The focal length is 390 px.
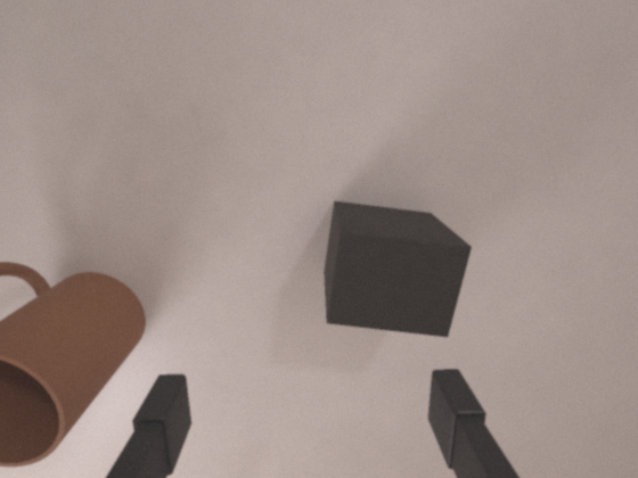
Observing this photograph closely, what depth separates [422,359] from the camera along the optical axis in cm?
33.9

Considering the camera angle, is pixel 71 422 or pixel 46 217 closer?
pixel 71 422

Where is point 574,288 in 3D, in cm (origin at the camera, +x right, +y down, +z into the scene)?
(20.9, 4.0, 31.9)

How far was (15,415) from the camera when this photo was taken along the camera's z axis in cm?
25.8

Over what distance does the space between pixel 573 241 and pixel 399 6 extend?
22.1 centimetres

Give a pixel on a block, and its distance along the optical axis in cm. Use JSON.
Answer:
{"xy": [392, 270], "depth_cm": 22.3}

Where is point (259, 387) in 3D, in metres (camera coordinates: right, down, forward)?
(-0.054, 0.134, 0.347)

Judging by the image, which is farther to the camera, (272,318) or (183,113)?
(272,318)

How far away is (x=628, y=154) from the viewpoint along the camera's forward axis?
0.941 ft

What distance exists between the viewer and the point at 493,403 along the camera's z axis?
35.4 cm

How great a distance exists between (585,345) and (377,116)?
0.266 m

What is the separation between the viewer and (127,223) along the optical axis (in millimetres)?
299

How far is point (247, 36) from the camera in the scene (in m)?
0.260

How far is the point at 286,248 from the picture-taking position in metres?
0.307

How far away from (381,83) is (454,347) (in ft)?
0.740

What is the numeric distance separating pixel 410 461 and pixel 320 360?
0.143m

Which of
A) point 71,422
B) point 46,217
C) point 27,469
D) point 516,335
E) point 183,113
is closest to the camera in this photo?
point 71,422

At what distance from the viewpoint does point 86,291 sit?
0.282 m

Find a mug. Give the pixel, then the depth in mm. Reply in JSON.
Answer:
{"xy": [45, 344], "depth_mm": 226}
